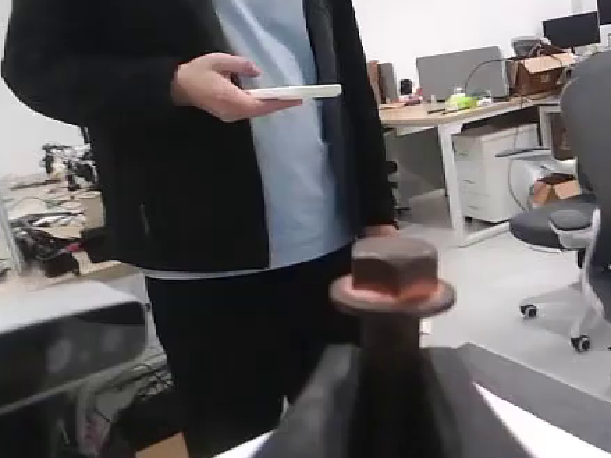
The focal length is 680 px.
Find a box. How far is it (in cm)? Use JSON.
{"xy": [533, 75], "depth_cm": 350.5}
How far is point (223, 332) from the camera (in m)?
1.076
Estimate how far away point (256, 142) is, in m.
1.007
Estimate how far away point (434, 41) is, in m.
4.858
